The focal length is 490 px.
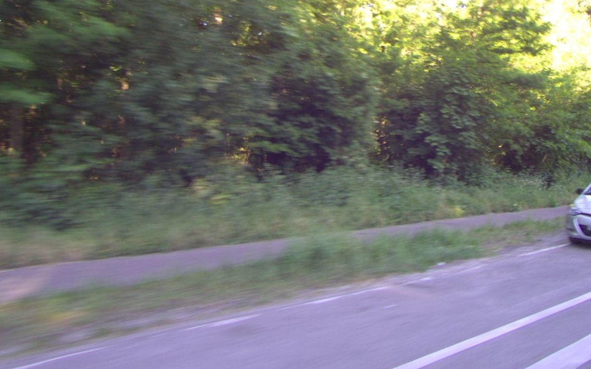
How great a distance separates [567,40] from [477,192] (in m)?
12.0

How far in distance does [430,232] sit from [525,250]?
1720mm

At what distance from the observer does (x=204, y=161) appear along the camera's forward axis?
11189 mm

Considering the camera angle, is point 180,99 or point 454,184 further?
point 454,184

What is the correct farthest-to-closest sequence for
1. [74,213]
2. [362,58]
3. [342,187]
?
[362,58]
[342,187]
[74,213]

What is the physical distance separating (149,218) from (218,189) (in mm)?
2071

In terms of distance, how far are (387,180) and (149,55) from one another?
742 centimetres

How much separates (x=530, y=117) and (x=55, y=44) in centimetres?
1820

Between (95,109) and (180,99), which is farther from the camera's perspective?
(95,109)

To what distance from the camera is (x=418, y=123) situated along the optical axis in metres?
16.8

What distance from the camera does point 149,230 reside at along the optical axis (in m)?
8.84

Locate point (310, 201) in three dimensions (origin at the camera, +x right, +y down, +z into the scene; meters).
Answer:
(0.36, 0.38, 11.88)

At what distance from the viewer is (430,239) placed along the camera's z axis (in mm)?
9232

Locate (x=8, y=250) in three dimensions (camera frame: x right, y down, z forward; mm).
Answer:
(-4184, 920, 7382)

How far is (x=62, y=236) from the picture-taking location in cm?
805

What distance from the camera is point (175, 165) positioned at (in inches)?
405

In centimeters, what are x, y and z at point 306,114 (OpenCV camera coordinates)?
(31, -184, 1329)

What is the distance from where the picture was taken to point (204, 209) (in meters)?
9.54

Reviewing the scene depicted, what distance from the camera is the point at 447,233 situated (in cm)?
954

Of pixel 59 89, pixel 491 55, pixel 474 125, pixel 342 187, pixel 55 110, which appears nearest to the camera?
pixel 55 110

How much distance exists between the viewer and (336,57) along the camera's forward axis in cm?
1300

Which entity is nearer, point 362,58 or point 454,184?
point 362,58

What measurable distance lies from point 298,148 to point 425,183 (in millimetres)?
4316
